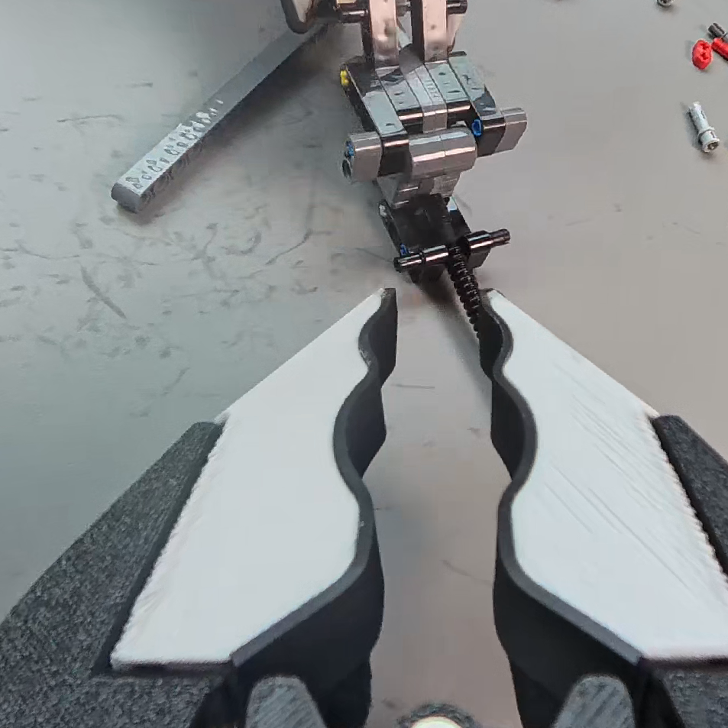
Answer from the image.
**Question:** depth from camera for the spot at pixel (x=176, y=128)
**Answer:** 195 millimeters

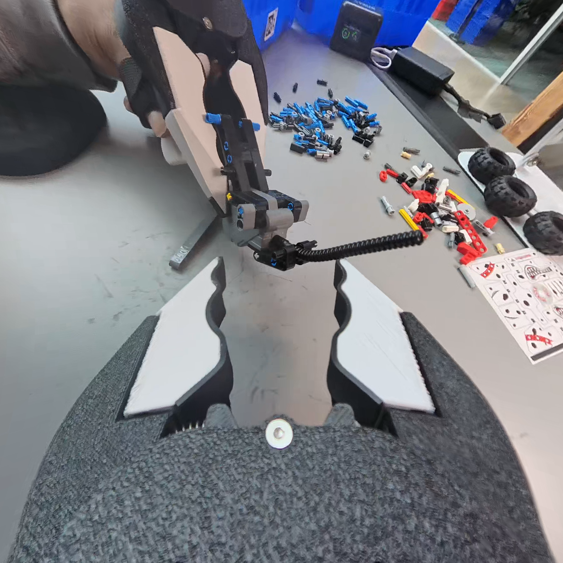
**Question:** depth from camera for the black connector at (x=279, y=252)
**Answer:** 143 millimeters

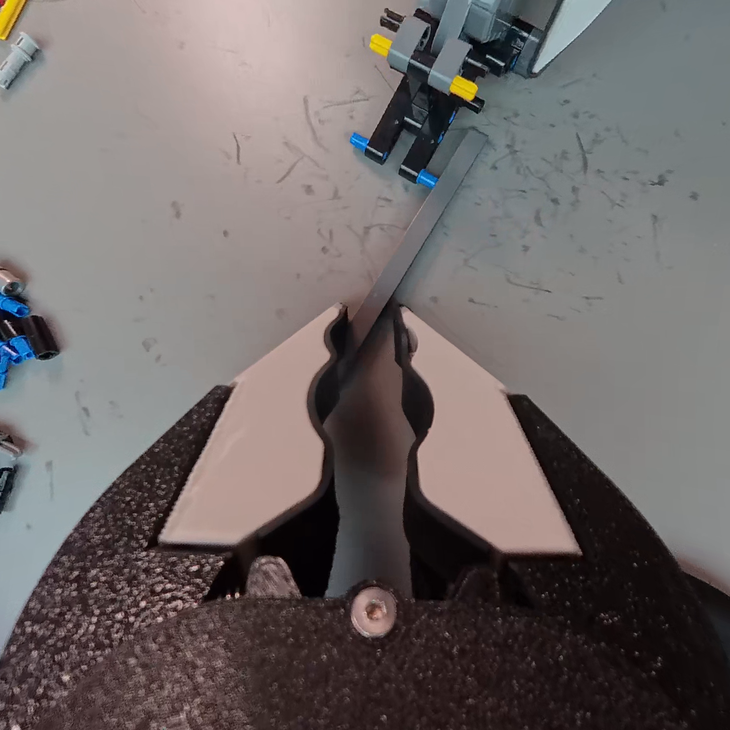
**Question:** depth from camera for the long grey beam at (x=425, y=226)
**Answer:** 156 millimeters

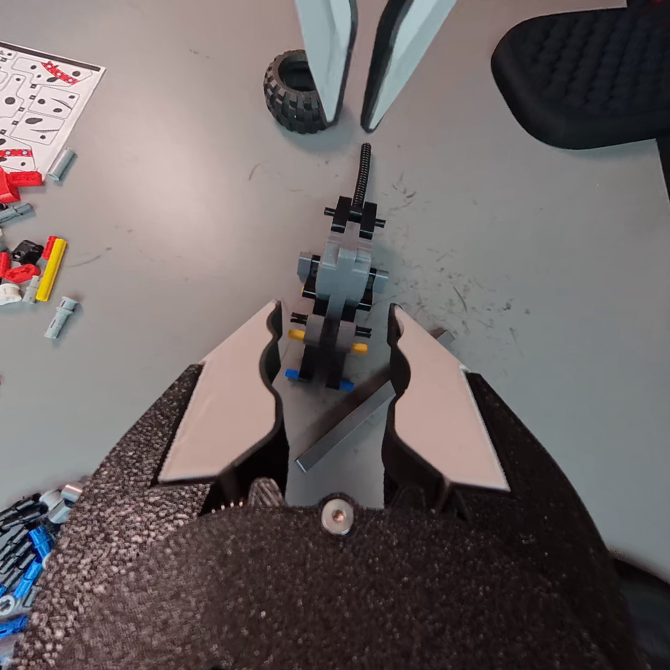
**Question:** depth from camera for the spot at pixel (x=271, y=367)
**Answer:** 104 millimeters

